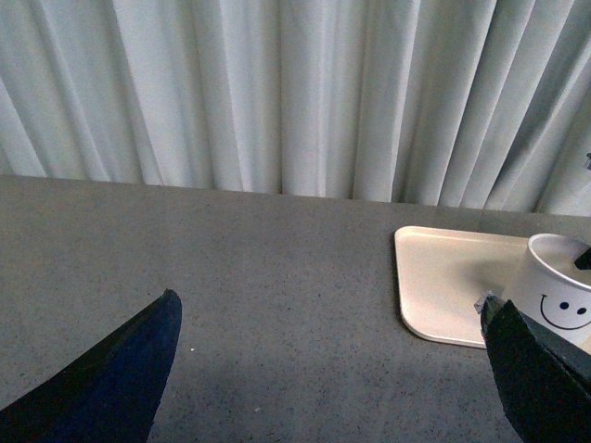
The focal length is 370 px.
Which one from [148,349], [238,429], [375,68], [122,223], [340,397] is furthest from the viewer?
[122,223]

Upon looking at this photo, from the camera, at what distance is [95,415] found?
6.5 cm

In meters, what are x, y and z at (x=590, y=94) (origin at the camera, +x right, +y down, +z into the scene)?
(0.435, -0.187, 0.546)

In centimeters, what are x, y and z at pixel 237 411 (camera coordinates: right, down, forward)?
(-5.0, 16.5, 31.7)

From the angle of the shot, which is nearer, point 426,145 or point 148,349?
point 148,349

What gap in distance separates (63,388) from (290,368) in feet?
1.040

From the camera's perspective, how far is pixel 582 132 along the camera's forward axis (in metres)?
0.575

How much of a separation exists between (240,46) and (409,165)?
1.129 feet

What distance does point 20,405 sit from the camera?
6.1 centimetres

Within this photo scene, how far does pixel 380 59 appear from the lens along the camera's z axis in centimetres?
54.3

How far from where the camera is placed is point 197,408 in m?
0.319

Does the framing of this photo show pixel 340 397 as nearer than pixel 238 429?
No

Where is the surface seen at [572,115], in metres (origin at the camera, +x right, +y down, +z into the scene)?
(0.429, -0.164, 0.571)

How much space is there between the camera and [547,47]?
49.3 cm

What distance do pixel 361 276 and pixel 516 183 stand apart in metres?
0.360

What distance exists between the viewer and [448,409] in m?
0.326

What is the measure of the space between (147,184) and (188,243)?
24.7 centimetres

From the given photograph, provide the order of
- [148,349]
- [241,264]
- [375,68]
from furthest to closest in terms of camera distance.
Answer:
1. [375,68]
2. [241,264]
3. [148,349]

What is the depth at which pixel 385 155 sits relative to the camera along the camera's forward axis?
2.024ft

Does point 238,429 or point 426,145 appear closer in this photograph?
point 238,429

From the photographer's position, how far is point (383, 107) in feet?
1.885

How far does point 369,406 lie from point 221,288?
0.223 meters

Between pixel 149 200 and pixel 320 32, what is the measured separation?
40.6 cm
